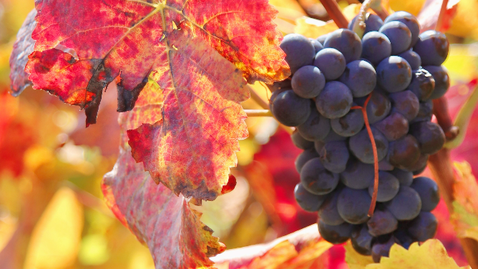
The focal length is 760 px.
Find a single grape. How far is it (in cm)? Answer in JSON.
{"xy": [290, 109], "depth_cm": 29.3}
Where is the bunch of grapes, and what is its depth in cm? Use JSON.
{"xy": [354, 147], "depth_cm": 30.7}
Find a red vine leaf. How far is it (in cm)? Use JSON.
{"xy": [167, 242], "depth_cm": 30.8}
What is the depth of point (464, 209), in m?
0.33
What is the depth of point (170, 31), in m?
0.29
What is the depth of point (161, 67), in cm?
28.8
